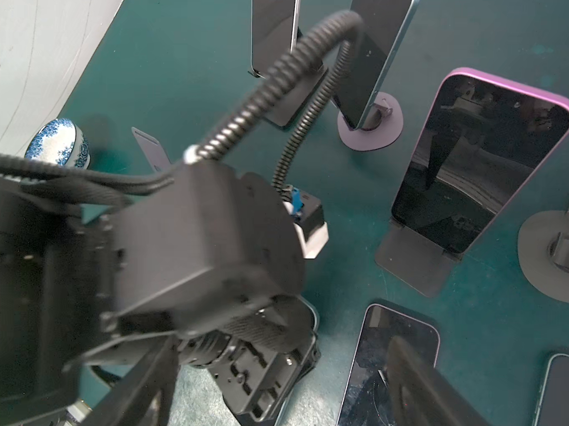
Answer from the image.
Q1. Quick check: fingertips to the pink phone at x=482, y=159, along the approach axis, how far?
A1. ~11.7 centimeters

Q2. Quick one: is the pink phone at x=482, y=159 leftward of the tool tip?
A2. nope

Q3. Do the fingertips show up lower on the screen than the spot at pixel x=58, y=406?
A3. nope

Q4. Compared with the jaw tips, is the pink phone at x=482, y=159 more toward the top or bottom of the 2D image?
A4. top

